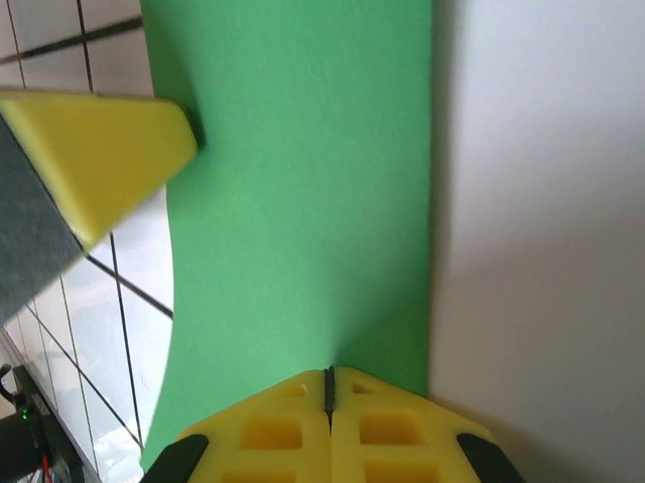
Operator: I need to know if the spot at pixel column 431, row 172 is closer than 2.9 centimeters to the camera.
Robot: no
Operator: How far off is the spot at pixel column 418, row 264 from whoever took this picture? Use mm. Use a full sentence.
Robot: Relative to the camera, the spot at pixel column 418, row 264 sits at a depth of 72 millimeters.
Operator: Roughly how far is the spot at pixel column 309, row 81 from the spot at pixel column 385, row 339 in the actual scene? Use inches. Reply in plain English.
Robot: Straight-line distance, the spot at pixel column 309, row 81 to the spot at pixel column 385, row 339: 2.1 inches.
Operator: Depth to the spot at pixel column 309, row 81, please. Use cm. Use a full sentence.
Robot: Seen from the camera, the spot at pixel column 309, row 81 lies at a depth of 7.9 centimeters.
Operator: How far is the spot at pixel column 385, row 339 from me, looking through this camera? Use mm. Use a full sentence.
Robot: The distance from the camera to the spot at pixel column 385, row 339 is 80 millimeters.
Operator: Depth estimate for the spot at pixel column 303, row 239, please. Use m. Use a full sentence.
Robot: The spot at pixel column 303, row 239 is at a depth of 0.090 meters.
